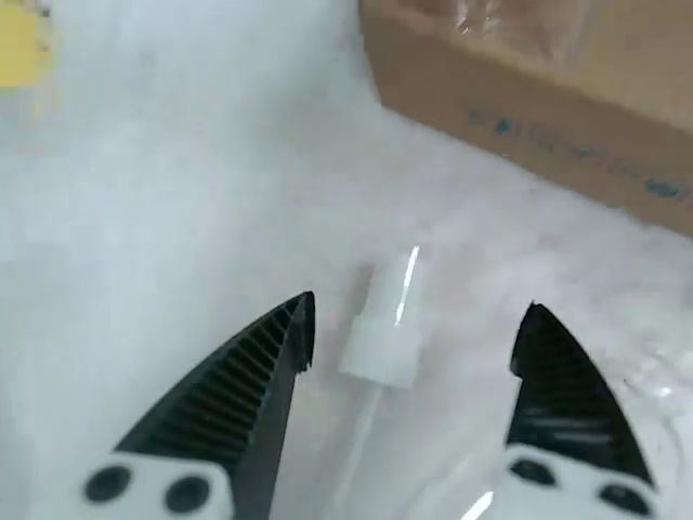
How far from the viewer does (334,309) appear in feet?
0.570

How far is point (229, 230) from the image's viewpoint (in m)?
0.192

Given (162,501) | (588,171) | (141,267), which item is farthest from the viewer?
(141,267)

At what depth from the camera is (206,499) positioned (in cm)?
7.2

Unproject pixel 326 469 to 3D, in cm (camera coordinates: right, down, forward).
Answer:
(-1.0, 6.9, 16.1)

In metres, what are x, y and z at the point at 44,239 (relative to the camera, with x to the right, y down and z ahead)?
(-0.137, -0.009, 0.214)

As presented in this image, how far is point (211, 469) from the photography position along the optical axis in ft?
0.248

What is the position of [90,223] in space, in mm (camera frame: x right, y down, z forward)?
(-115, -16, 210)

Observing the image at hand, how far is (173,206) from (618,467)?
179 mm

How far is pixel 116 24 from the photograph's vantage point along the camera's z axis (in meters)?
0.236

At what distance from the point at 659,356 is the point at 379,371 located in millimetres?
85

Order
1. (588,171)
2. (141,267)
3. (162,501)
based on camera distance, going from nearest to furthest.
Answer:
(162,501)
(588,171)
(141,267)

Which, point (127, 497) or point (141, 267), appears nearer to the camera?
point (127, 497)

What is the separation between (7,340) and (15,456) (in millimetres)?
48

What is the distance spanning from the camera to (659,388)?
0.143 metres

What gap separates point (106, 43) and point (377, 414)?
0.213m

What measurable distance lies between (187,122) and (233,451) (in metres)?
0.164

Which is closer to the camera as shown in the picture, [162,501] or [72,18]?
[162,501]

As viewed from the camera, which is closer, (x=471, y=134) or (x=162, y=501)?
(x=162, y=501)

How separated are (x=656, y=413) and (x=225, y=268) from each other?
0.495 feet

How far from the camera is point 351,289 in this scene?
174mm

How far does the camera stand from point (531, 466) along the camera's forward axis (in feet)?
0.258

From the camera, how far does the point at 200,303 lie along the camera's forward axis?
18.7 centimetres
